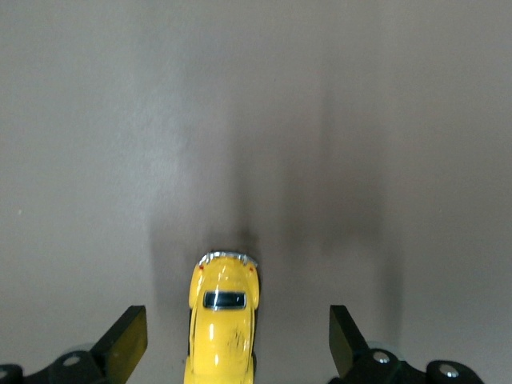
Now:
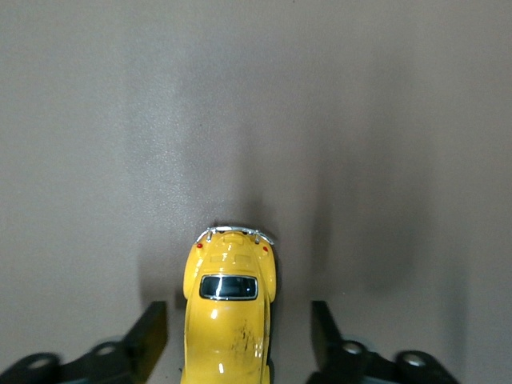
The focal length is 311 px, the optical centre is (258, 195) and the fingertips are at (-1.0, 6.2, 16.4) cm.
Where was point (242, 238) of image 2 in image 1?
[234, 261]
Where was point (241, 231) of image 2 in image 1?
[232, 256]
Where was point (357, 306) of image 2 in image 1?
[321, 307]
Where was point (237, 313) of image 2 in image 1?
[230, 318]
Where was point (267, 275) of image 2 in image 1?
[253, 289]
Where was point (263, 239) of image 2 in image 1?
[250, 262]
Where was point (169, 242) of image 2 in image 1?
[174, 263]
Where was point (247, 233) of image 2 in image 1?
[237, 257]
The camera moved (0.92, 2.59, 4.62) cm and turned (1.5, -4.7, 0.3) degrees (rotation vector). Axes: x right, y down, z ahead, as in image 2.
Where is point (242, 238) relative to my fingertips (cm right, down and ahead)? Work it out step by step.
Same point in image 1: (234, 261)
Lens distortion: small
Without the rotation = (234, 261) rotated by (-1.5, 4.7, -0.3) degrees = (260, 269)
Parallax in y = 269 - 238 = 31 px
Pixels from centre = 269 - 195 = 74 px
Depth = (focal length * move down - pixels from centre * move ahead) / parallax = (311 * 2.59 - 74 * 4.62) / 31 = (805.49 - 341.88) / 31 = 463.61 / 31 = 15.0 cm
Right of the camera = (x - centre x) * depth / focal length = (242 - 258) * 15.0 / 311 = -0.8 cm
Down from the camera = (y - centre y) * depth / focal length = (238 - 195) * 15.0 / 311 = 2.1 cm
From the fingertips = (right, down, depth) - fingertips = (-0.8, 2.1, 15.0) - (-1.0, 6.2, 16.4) = (0.2, -4.1, -1.4) cm
Between the fingers? no
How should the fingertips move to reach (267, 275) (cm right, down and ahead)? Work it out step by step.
Same point in image 1: (253, 289)
Lens distortion: small
Without the rotation = (253, 289) rotated by (-1.5, 4.7, -0.3) degrees = (279, 298)
Parallax in y = 298 - 275 = 23 px
Pixels from centre = 298 - 195 = 103 px
Depth = (focal length * move down - pixels from centre * move ahead) / parallax = (311 * 2.59 - 103 * 4.62) / 23 = (805.49 - 475.86) / 23 = 329.63 / 23 = 14.3 cm
Right of the camera = (x - centre x) * depth / focal length = (267 - 258) * 14.3 / 311 = 0.4 cm
Down from the camera = (y - centre y) * depth / focal length = (275 - 195) * 14.3 / 311 = 3.7 cm
From the fingertips = (right, down, depth) - fingertips = (0.4, 3.7, 14.3) - (-1.0, 6.2, 16.4) = (1.4, -2.5, -2.1) cm
Between the fingers? no
